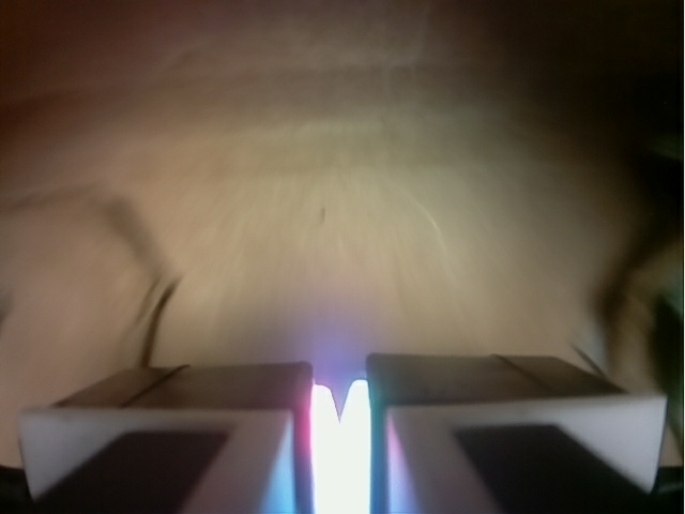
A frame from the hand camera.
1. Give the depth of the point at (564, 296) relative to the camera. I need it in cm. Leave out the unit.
8.6
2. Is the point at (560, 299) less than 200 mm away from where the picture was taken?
Yep
